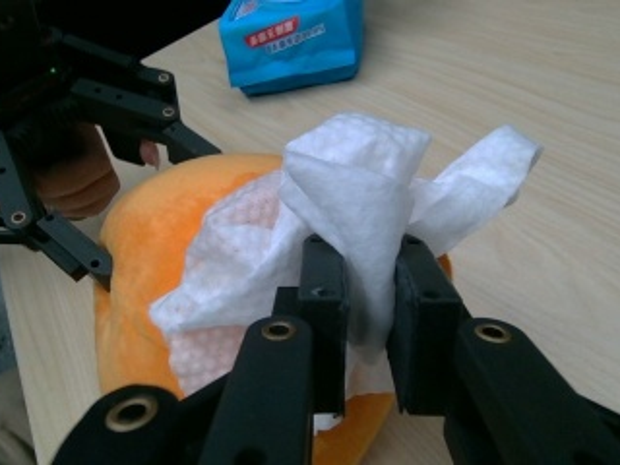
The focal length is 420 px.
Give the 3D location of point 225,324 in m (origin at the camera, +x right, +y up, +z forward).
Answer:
(-0.020, -0.021, 0.099)

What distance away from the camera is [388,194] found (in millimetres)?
89

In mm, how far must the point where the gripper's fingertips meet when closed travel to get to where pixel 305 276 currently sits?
33

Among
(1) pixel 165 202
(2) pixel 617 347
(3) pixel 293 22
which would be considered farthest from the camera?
(3) pixel 293 22

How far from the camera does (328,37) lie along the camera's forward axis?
334mm

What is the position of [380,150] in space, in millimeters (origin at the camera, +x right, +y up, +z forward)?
(17, 19, 99)

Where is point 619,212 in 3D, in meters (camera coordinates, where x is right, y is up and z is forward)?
(0.160, 0.011, 0.213)

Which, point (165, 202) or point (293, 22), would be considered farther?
point (293, 22)

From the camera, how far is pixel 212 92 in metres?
0.411

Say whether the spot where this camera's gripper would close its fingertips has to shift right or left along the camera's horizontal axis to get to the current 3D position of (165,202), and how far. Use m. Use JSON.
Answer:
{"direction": "left", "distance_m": 0.061}

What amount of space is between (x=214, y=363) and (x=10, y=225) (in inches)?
4.41

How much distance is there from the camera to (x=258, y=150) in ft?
1.078

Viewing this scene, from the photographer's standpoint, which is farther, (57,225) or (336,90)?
(336,90)

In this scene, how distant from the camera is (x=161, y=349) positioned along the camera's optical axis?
12.0cm

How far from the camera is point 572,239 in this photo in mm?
210

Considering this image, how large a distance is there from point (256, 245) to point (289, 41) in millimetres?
288

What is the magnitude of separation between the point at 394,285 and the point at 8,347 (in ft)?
4.629

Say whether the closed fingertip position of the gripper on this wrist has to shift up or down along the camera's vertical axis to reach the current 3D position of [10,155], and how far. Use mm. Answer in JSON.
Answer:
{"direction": "up", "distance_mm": 38}

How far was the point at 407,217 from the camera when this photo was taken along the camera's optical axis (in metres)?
0.092

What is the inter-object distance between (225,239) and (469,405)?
6.2 cm

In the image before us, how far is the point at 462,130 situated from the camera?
28.5 cm

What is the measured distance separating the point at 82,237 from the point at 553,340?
7.80 inches

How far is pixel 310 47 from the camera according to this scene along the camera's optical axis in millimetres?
340

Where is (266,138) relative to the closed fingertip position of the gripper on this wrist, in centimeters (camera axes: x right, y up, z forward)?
(-4.6, 8.1, 22.4)

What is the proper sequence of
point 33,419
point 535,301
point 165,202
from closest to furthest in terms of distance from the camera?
point 165,202 → point 535,301 → point 33,419

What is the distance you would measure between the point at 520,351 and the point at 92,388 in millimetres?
228

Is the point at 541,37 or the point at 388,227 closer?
the point at 388,227
